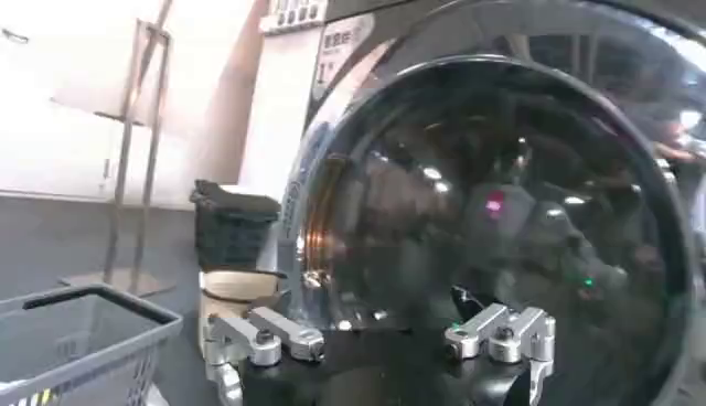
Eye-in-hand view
**So how far is pixel (239, 236) from pixel (343, 187) (metres)? Answer in JSON.**
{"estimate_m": 1.4}

**Depth to pixel (311, 220), please. Measure in metres. Answer in JSON.**
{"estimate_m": 0.5}

**distance pixel (66, 164) and pixel (170, 279)
Measure in metres. Answer in JSON.**
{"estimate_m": 1.9}

**Estimate depth: pixel (170, 279). Measure in metres. Answer in JSON.**
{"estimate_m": 1.7}

**How do pixel (343, 187) and pixel (239, 236) compare, which is closer to the camera? Answer in JSON.**
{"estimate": "pixel (343, 187)"}

**Under 0.67 meters from the camera, pixel (323, 161)? Answer in JSON.**
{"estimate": true}

